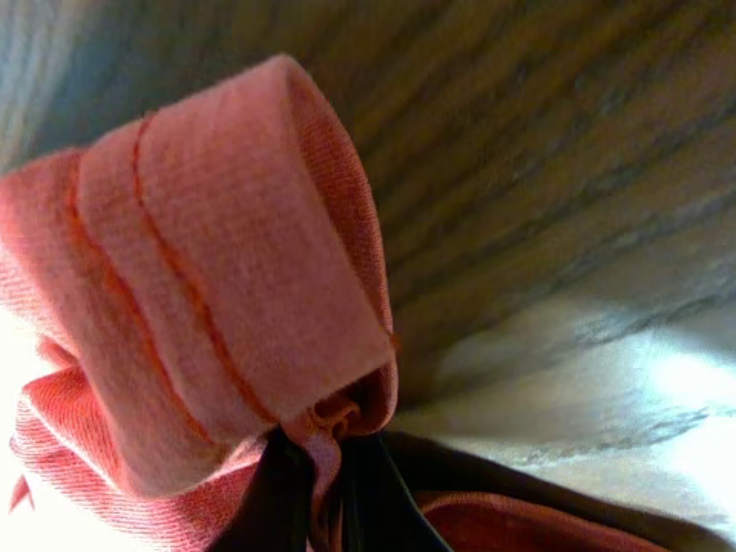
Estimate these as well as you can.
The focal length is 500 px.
The spot at pixel 48,49 closer than 30 millimeters to the lens? Yes or no?
Answer:
no
Say how much deeper the spot at pixel 425,454 sits than the spot at pixel 198,402. [millimetres]
Answer:
about 25 millimeters
distance from camera to the spot at pixel 236,243? [millimetres]
Answer:
about 59 millimeters
Does the gap between the lens and the spot at pixel 335,267 exceed 30 millimeters? Yes or no?
Answer:
yes
